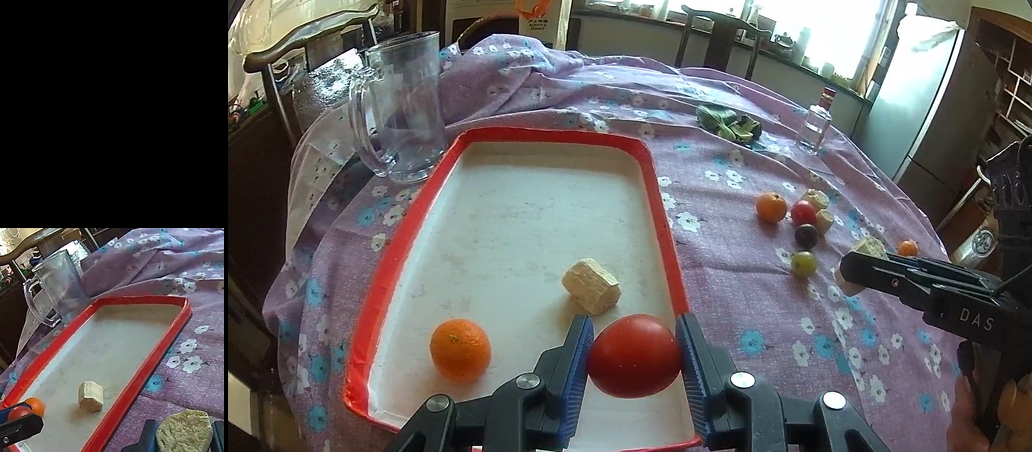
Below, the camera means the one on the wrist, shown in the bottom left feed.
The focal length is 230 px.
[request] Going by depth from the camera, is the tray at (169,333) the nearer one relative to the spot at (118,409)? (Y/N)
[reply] N
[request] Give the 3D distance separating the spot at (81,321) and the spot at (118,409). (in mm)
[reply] About 245 mm, straight-line.
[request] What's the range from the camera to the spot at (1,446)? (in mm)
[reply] Looks like 158 mm.
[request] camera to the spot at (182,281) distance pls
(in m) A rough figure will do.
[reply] Depth: 0.41 m.
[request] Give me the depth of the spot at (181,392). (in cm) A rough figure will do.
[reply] Looks like 23 cm.
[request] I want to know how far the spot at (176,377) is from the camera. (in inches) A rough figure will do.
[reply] Close to 10 in.
